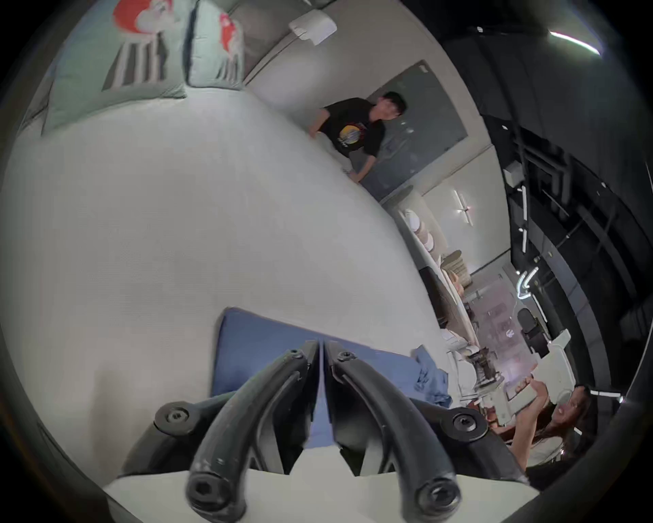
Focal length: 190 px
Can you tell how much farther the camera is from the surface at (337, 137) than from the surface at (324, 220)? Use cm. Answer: 84.2 centimeters
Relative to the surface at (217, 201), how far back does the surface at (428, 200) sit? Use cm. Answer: 285.8 centimeters
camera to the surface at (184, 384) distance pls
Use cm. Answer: 11.0 centimeters
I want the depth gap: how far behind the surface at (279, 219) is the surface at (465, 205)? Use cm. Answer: 282.5 centimeters
